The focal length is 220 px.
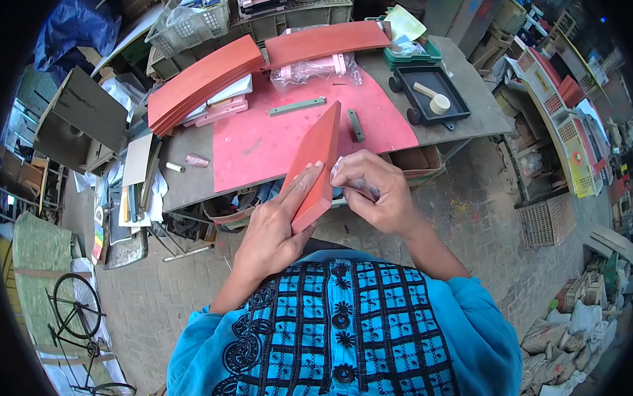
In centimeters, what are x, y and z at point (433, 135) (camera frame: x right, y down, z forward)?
(37.4, -20.2, 59.8)

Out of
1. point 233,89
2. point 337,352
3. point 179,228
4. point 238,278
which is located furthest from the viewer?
point 179,228

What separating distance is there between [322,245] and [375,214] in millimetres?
394

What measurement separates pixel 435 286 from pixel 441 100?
572 millimetres

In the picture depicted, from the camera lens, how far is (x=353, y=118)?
0.604 metres

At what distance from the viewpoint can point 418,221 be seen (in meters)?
0.239

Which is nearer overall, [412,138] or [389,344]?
[389,344]

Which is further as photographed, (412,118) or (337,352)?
(412,118)

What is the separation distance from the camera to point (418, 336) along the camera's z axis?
0.162m

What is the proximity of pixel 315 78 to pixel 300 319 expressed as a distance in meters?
0.685

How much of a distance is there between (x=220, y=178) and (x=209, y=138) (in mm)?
162

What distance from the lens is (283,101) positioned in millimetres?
650

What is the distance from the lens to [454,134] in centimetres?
60.0

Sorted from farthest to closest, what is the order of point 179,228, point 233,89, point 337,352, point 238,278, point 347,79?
point 179,228 → point 347,79 → point 233,89 → point 238,278 → point 337,352

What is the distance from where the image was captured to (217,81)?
516 millimetres

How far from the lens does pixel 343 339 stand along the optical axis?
0.577 feet

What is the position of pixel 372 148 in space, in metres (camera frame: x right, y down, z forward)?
(0.160, -0.144, 0.592)

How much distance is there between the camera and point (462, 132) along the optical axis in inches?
23.65

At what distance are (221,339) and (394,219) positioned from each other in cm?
23.7

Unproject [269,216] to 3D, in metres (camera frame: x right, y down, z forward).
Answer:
(-0.053, 0.020, 0.236)

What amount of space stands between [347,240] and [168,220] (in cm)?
121.3

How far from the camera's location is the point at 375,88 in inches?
24.82

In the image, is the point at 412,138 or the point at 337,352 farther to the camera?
the point at 412,138
